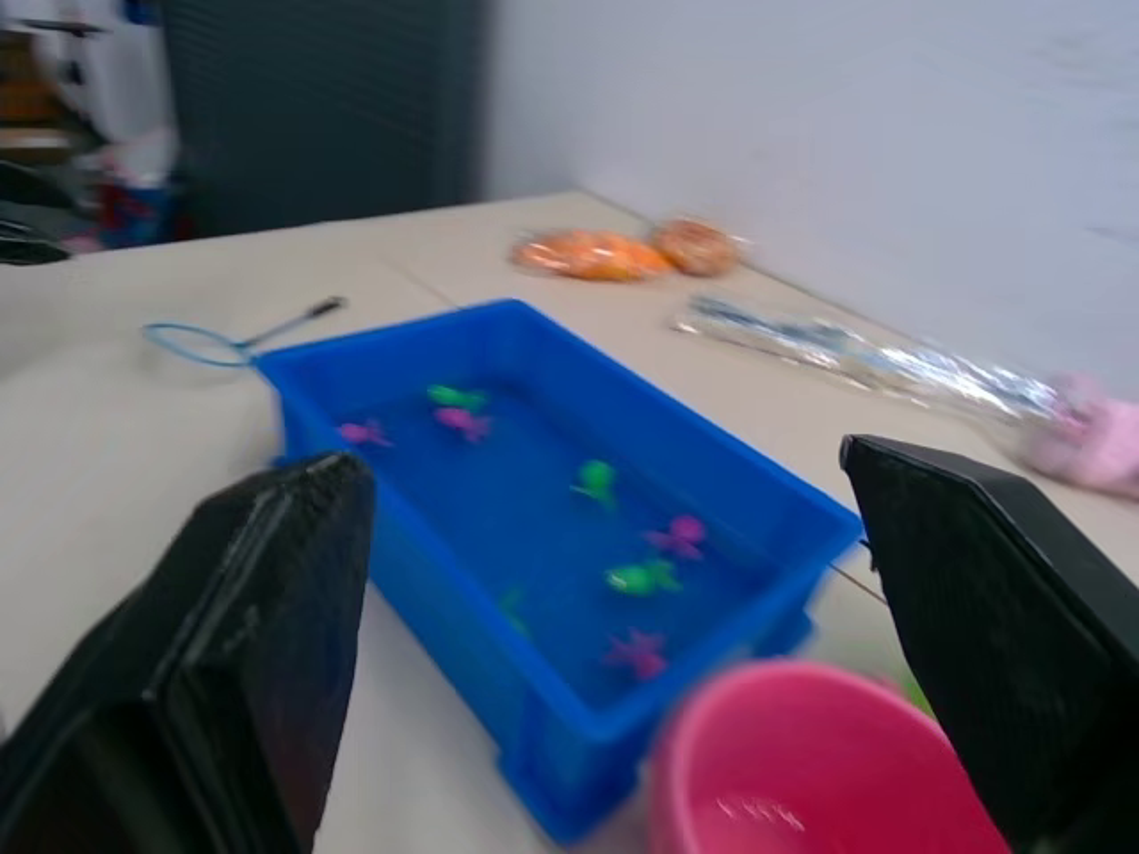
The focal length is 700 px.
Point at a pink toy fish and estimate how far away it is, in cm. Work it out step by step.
Pixel: (682, 538)
Edge pixels: (650, 531), (701, 539)
Size in pixels = √((701 - 650)² + (539 - 531)²) = 52 px
True size ≈ 2.9 cm
Depth = focal length · true size / size in pixels = 700 · 2.9 / 52 = 39.0 cm
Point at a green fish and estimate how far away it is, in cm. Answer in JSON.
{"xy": [638, 579], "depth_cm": 35.9}
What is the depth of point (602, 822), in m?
0.270
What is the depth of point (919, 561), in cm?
8.0
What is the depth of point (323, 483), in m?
0.082
